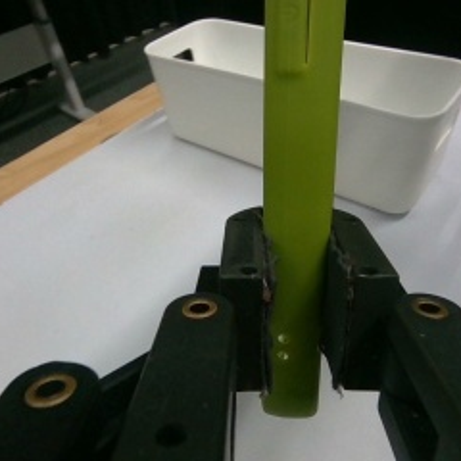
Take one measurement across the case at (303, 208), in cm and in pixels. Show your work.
Actual size ≈ 1.4 cm
Opposite edges: (263, 207), (330, 209)
Apparent size = √((330 - 263)² + (209 - 207)²) = 67 px
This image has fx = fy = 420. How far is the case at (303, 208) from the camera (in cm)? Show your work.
Distance from the camera = focal length × actual size / apparent size = 420 × 1.4 / 67 = 8.8 cm
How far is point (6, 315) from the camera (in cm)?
29.8
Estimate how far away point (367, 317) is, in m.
0.077
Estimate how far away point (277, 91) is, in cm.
8.1
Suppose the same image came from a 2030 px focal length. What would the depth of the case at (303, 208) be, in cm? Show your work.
Distance from the camera = focal length × actual size / apparent size = 2030 × 1.4 / 67 = 42.4 cm
